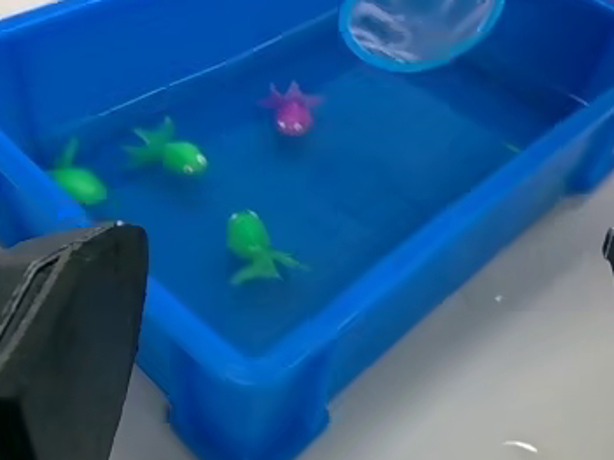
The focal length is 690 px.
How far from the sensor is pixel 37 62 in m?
0.262

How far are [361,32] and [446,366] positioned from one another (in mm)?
170

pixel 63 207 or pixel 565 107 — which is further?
pixel 565 107

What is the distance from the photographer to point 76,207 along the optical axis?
198mm

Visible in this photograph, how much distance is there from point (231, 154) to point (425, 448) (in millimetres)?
153

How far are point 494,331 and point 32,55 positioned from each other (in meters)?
0.202

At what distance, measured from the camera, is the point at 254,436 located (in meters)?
0.192

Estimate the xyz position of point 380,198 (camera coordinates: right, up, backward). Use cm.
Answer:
(3.2, 1.3, -30.1)

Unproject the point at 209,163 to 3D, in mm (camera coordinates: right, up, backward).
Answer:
(-42, 28, -303)

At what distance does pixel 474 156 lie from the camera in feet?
1.071

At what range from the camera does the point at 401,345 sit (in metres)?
0.255

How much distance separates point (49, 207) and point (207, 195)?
3.84 inches

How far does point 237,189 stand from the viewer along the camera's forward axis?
29.4cm

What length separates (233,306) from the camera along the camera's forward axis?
0.821 feet

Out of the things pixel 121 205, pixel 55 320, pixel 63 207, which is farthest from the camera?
pixel 121 205

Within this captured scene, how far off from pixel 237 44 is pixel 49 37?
0.095 meters

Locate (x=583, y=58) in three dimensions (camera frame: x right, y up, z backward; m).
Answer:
(0.133, 0.082, -0.328)

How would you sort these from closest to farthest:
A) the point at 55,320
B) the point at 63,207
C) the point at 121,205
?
1. the point at 55,320
2. the point at 63,207
3. the point at 121,205

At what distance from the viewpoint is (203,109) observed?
325 millimetres

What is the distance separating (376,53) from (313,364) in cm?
18.7

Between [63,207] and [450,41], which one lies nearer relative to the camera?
[63,207]

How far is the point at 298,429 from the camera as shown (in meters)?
0.215

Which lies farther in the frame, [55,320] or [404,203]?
[404,203]
